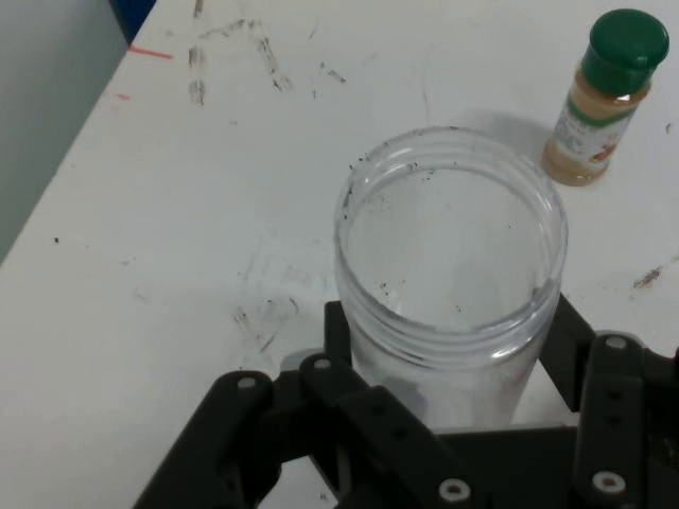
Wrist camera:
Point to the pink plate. Can't see any pink plate.
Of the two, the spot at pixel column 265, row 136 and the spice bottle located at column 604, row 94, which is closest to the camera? The spice bottle located at column 604, row 94.
